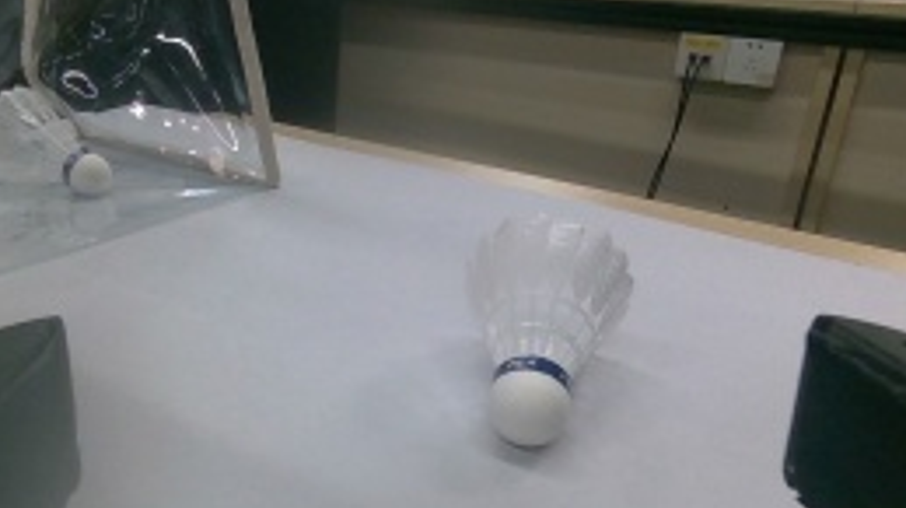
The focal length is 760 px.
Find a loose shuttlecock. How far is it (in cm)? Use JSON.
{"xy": [540, 310], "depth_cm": 25.9}
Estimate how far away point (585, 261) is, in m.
0.268
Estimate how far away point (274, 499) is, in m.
0.221
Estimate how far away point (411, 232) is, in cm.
42.4
